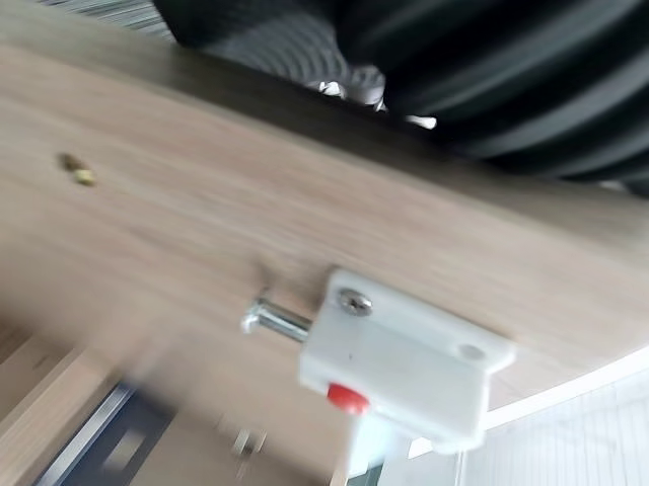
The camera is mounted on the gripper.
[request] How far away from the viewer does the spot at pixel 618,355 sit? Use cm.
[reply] 8.1
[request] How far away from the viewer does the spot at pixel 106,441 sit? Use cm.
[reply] 56.3
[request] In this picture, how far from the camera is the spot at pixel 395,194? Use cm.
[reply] 7.5
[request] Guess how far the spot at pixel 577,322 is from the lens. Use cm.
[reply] 7.8
